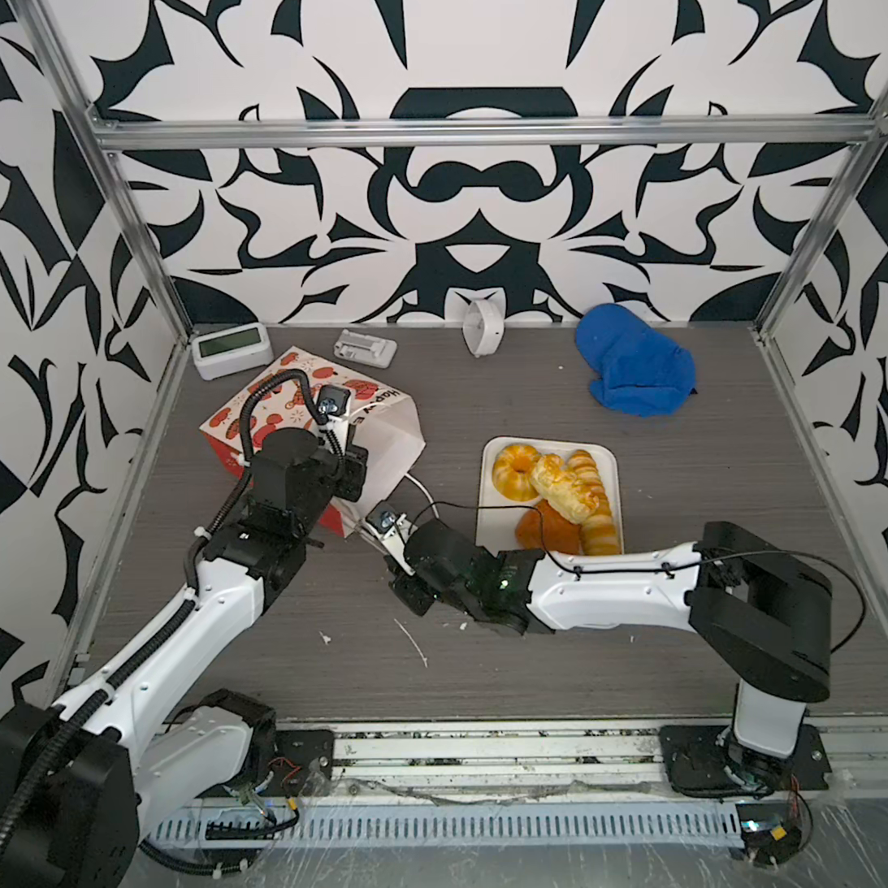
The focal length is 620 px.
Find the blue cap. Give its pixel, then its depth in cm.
(640, 370), 114.0 cm
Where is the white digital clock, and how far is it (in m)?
(218, 353), 1.127 m
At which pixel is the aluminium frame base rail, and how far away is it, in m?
(335, 764), 0.756 m
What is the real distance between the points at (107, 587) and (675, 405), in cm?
96.5
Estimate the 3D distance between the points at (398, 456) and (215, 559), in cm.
43.7
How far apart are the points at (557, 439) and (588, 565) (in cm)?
50.9
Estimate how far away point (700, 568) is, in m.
0.50
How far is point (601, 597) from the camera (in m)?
0.55
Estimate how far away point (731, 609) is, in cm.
46.0
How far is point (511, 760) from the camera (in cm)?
76.6
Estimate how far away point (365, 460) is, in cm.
73.6
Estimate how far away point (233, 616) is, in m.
0.54
